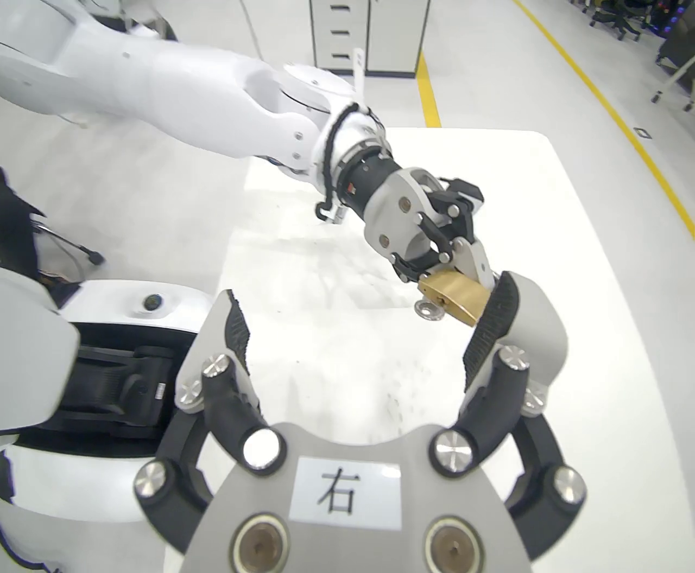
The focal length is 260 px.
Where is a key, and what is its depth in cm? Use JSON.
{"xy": [428, 311], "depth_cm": 19.3}
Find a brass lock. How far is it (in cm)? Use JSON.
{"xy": [455, 298], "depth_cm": 16.6}
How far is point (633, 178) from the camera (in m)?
1.561
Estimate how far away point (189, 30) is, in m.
2.532
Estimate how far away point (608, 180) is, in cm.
154.4
